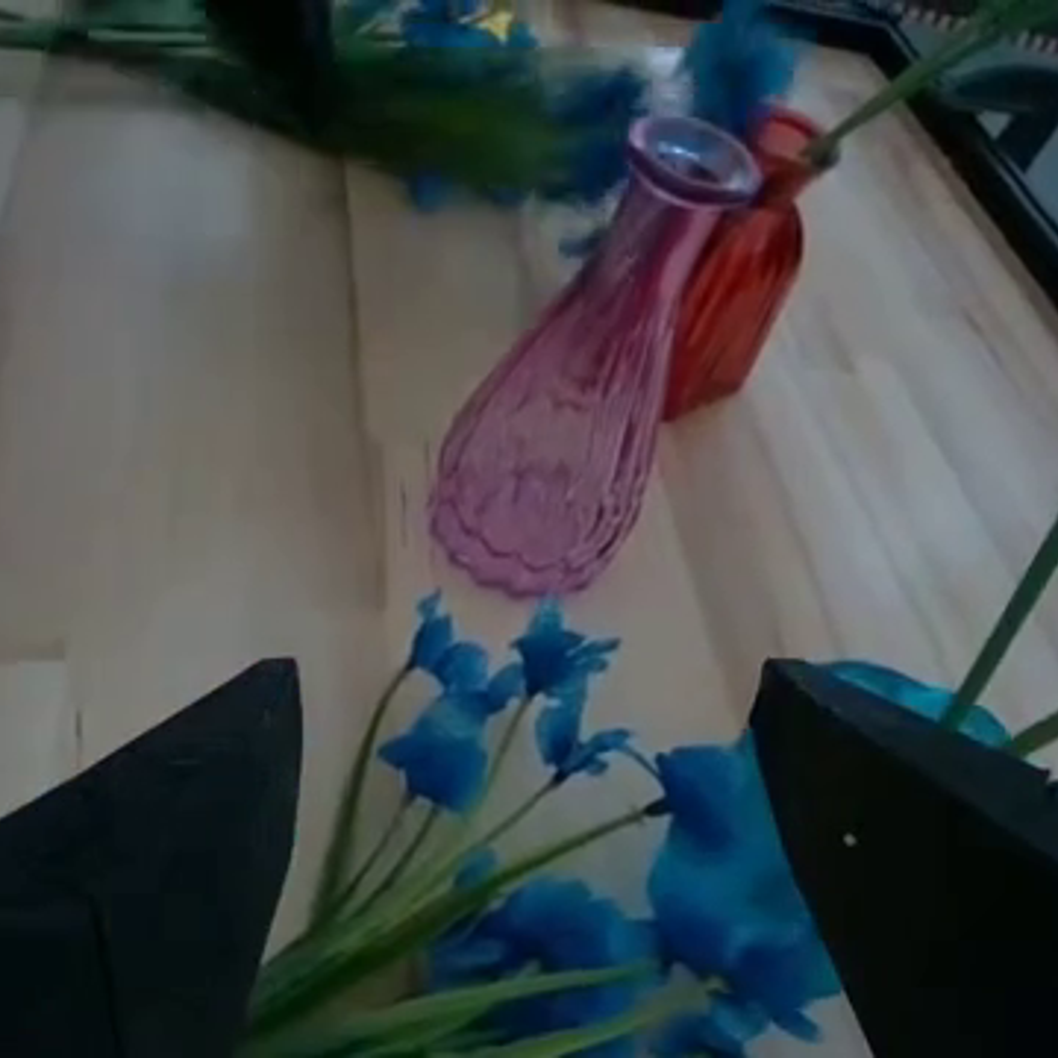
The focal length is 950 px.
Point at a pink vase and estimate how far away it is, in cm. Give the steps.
Position in the image: (548, 451)
Edges: (500, 590), (668, 119)
Span in pixels = √((668 - 500)² + (590 - 119)²) = 500 px
Actual span ≈ 14.5 cm
Distance = focal length · actual span / span in pixels = 950 · 14.5 / 500 = 27.6 cm
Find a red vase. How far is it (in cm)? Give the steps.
Position in the image: (739, 283)
Edges: (680, 415), (813, 124)
Span in pixels = √((813 - 680)² + (415 - 124)²) = 320 px
Actual span ≈ 11.3 cm
Distance = focal length · actual span / span in pixels = 950 · 11.3 / 320 = 33.5 cm
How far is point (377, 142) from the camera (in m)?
0.434
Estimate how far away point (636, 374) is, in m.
0.263
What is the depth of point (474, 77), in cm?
41.2
